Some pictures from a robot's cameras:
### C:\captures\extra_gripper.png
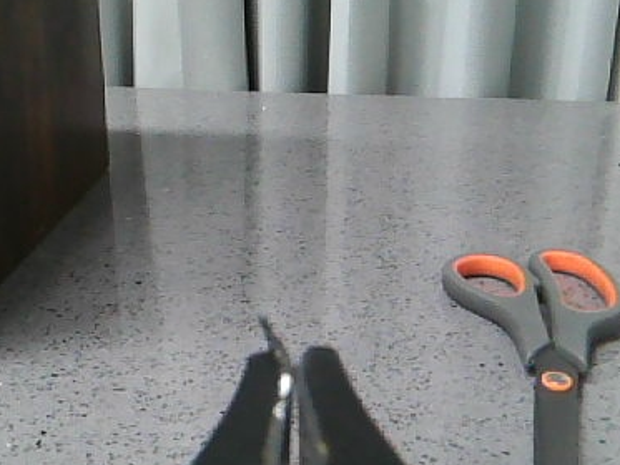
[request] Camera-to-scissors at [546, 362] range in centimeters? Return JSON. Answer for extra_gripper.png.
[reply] {"estimate_cm": 31.4}
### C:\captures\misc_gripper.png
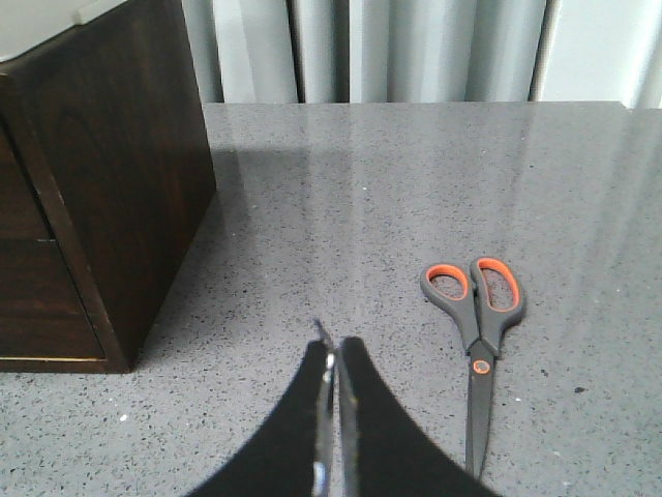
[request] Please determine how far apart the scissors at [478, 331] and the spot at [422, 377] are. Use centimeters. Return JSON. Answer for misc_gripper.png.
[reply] {"estimate_cm": 5.4}
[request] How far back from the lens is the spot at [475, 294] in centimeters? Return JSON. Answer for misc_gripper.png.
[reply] {"estimate_cm": 39.8}
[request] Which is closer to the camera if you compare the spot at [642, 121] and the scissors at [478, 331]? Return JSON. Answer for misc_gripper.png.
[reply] {"estimate": "scissors at [478, 331]"}
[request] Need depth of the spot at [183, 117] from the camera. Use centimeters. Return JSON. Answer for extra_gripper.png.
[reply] {"estimate_cm": 66.2}
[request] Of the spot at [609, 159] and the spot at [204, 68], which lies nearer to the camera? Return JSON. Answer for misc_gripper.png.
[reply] {"estimate": "spot at [609, 159]"}
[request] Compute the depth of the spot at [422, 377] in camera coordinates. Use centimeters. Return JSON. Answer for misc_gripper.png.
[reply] {"estimate_cm": 33.9}
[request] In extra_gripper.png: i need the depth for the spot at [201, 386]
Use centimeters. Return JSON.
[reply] {"estimate_cm": 30.8}
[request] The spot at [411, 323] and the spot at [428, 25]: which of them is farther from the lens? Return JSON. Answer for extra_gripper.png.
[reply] {"estimate": "spot at [428, 25]"}
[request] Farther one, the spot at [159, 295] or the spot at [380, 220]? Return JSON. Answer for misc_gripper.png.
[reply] {"estimate": "spot at [380, 220]"}
